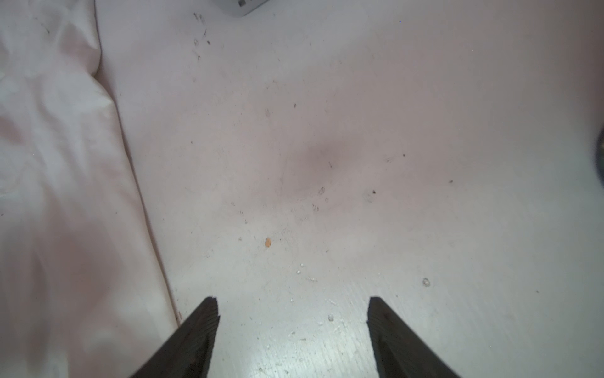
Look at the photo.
Given the spot at pixel (227, 317) and the spot at pixel (82, 245), the farther one from the lens is the spot at pixel (82, 245).
Given the spot at pixel (371, 123) and the spot at pixel (127, 183), the farther one from the lens is the spot at pixel (127, 183).
Given the spot at pixel (139, 13) and the spot at pixel (515, 334), the farther one from the lens is the spot at pixel (139, 13).
The depth at the spot at pixel (248, 178) is 19 centimetres.
The 3D distance between the spot at pixel (82, 245) and the spot at pixel (139, 13) comes to 25 centimetres.
Straight-line distance, the spot at pixel (515, 334) to the spot at pixel (371, 123): 17 centimetres.
Between the spot at pixel (127, 183) and the spot at pixel (248, 178), the distance is 14 centimetres.
